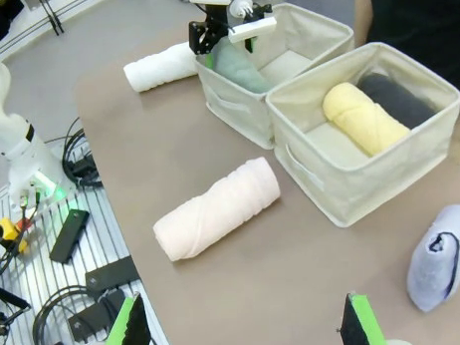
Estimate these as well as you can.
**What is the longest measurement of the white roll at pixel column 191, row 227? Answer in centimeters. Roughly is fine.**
21

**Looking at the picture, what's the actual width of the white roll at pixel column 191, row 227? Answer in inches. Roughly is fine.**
3

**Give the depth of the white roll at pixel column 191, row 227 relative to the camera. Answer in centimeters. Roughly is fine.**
56

